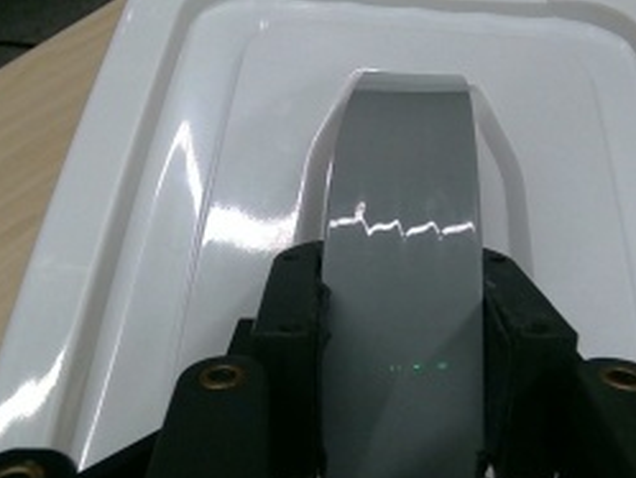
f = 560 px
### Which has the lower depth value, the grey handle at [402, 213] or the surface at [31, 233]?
The grey handle at [402, 213] is nearer the lens.

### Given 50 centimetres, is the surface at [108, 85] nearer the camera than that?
yes

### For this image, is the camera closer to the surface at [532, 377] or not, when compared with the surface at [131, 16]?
yes

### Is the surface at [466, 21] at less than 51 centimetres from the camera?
yes

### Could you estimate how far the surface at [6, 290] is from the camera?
29.7 centimetres.

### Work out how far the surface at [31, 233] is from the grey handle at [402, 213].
roughly 27.7 centimetres

